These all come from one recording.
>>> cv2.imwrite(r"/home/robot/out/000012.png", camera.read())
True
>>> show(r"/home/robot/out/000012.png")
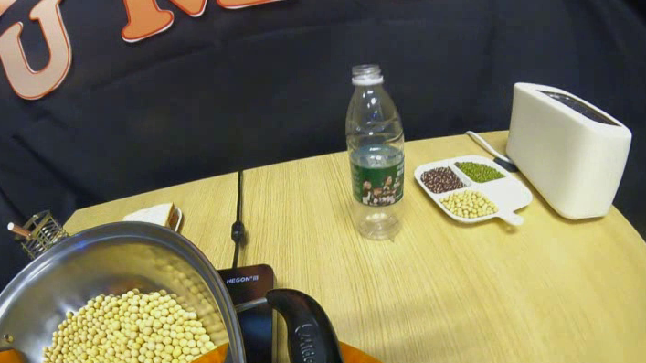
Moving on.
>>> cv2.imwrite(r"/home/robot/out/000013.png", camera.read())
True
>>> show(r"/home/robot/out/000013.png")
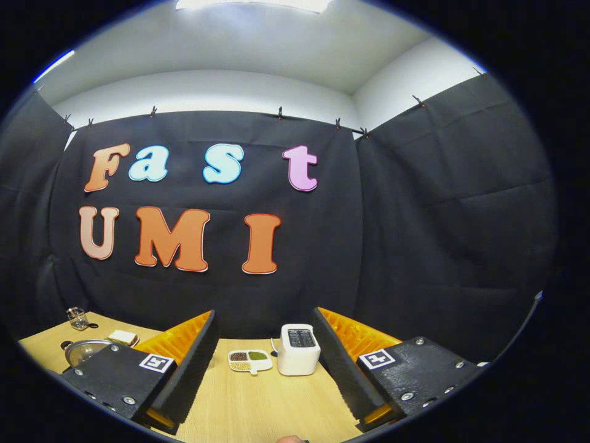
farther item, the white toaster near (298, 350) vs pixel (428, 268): Pixel (428, 268)
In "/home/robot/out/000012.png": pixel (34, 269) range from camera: 126 millimetres
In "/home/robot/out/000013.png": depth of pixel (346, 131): 1181 millimetres
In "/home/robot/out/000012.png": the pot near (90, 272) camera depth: 154 millimetres
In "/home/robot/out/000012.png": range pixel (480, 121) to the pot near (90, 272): 807 millimetres
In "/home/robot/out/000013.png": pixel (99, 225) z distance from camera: 596 millimetres
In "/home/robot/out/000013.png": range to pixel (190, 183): 789 millimetres
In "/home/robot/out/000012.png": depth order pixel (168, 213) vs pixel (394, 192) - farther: Pixel (168, 213)
